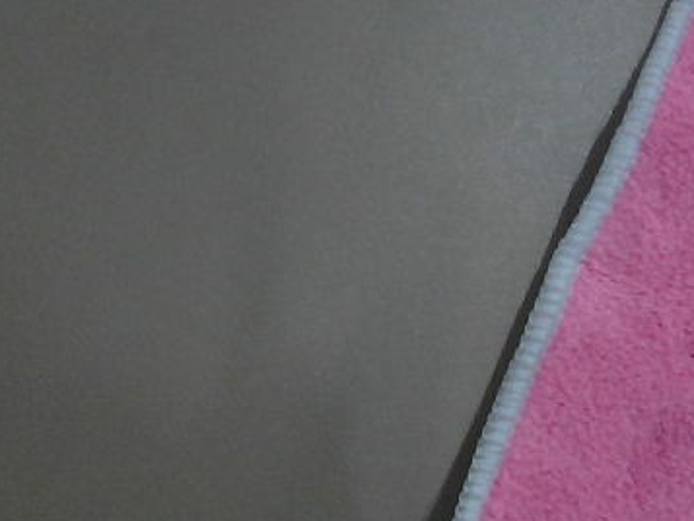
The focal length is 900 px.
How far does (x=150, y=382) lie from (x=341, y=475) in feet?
0.131

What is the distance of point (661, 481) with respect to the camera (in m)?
0.193

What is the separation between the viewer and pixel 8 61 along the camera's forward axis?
163mm

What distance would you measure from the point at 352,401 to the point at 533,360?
41 millimetres

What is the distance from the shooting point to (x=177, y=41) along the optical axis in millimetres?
174

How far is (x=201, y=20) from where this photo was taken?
0.177 metres

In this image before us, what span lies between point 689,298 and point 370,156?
0.272 ft

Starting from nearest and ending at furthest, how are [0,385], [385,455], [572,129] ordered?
1. [0,385]
2. [385,455]
3. [572,129]

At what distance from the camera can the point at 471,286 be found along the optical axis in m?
0.189

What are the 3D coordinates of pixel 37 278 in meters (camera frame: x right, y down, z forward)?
(-0.052, 0.003, 0.159)

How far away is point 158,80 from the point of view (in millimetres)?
172

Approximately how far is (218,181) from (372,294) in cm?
3.7

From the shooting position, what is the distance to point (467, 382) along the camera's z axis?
0.606ft

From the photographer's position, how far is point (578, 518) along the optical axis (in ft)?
0.604

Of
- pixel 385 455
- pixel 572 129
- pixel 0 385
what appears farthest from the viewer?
pixel 572 129

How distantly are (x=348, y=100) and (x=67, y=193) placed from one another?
0.058 meters

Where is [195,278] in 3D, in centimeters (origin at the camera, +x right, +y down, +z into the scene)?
(-2.8, 0.3, 16.9)

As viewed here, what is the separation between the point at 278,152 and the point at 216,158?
12 millimetres

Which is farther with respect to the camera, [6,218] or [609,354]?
[609,354]

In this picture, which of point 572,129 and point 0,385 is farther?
point 572,129

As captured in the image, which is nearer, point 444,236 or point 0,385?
point 0,385

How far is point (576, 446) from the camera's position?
188mm

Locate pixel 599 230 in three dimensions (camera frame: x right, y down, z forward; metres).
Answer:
(0.057, -0.007, 0.200)
